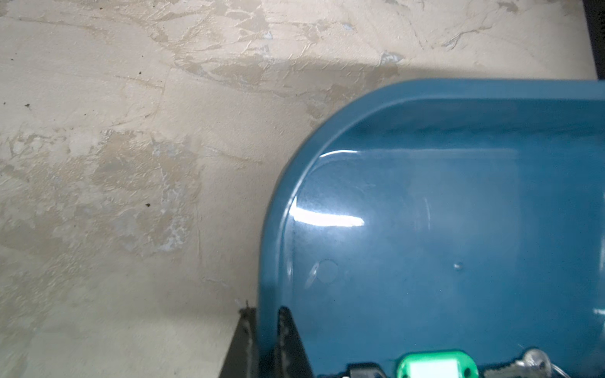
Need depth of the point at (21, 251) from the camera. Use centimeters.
13.7
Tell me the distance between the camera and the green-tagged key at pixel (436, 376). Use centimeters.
15.2
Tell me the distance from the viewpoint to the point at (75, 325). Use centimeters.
13.5
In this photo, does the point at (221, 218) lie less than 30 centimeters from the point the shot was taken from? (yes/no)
yes
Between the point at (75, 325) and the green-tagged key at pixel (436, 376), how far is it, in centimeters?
19.9
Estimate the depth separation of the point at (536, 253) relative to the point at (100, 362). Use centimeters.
3.4
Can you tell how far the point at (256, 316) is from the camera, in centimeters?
8.7
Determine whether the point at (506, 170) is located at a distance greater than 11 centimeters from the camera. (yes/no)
yes
